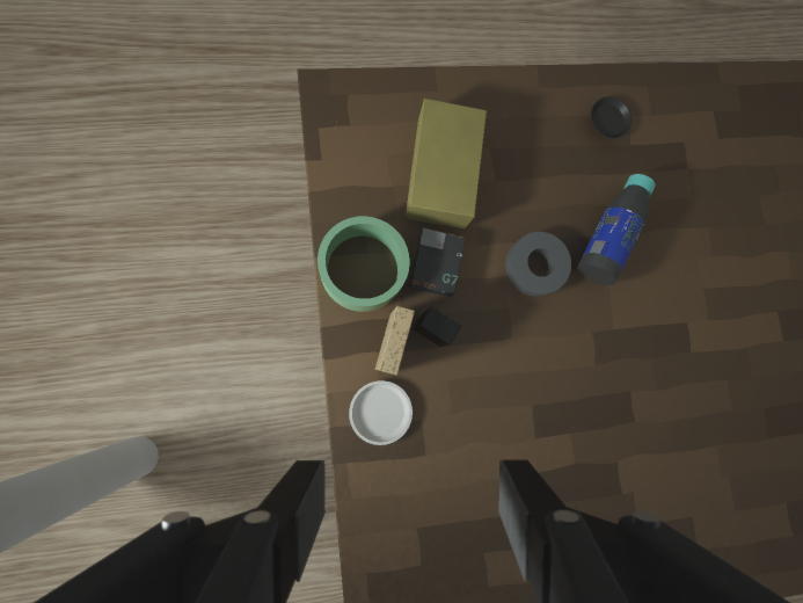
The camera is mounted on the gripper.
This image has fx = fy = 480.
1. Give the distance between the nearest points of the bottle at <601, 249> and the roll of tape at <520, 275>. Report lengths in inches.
0.3 in.
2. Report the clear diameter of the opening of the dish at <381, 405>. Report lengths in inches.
2.4 in.
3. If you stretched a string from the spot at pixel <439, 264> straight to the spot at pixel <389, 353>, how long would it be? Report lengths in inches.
4.9 in.
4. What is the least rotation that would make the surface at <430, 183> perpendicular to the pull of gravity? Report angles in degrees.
0 deg.
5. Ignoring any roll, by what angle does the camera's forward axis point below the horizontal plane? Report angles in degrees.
80 deg.
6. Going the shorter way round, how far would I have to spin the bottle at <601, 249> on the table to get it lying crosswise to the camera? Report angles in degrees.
61 deg.
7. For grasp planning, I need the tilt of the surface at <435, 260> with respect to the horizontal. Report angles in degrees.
0 deg.
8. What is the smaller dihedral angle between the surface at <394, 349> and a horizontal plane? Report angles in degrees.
0 deg.
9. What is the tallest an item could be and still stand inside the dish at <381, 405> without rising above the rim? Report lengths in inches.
0.3 in.
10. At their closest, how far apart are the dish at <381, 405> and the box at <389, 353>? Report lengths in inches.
0.3 in.
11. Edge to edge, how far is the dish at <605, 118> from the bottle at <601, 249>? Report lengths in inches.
2.1 in.
